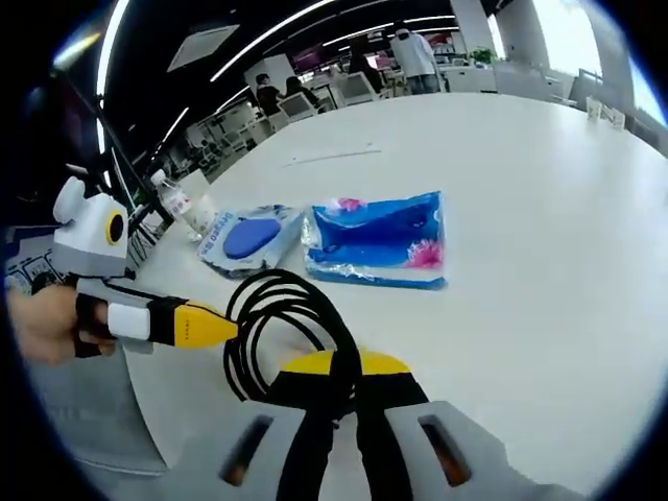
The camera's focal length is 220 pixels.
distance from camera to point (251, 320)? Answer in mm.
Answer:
~154 millimeters
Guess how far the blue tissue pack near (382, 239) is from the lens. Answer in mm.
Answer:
~199 millimeters
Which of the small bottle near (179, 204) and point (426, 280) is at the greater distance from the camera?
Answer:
the small bottle near (179, 204)
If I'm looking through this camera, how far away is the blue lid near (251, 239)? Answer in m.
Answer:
~0.283 meters
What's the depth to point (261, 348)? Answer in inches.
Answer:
~6.9 inches
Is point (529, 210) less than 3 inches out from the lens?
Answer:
no
